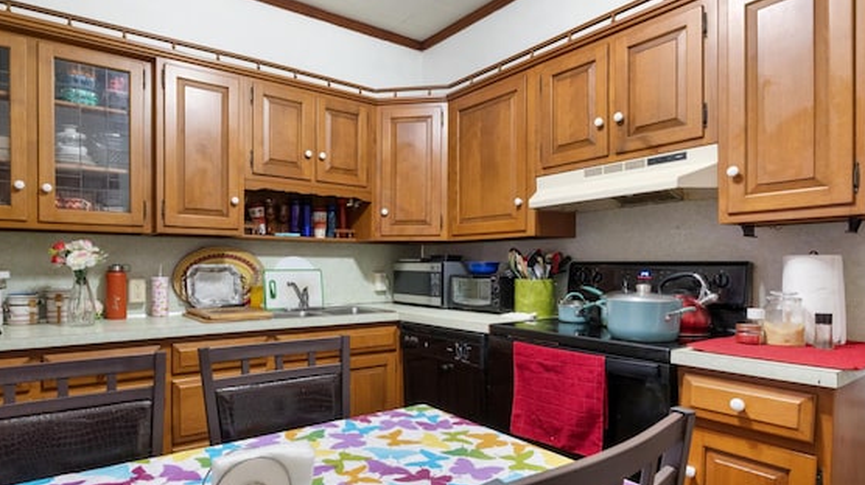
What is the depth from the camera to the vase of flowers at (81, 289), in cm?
225.2
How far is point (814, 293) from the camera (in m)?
1.635
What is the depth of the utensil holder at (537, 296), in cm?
254.9
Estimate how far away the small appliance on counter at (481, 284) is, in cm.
273.8
